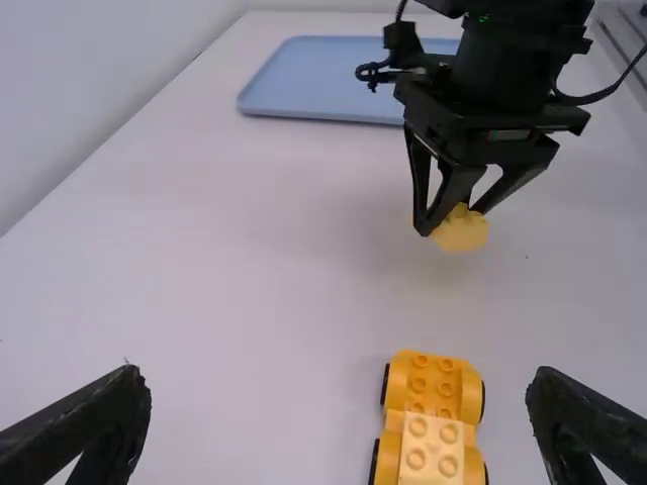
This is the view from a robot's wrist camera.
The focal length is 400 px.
Prompt: Euclidean distance, fingertips → the yellow block at <461, 232>, in cm?
Response: roughly 20.6 cm

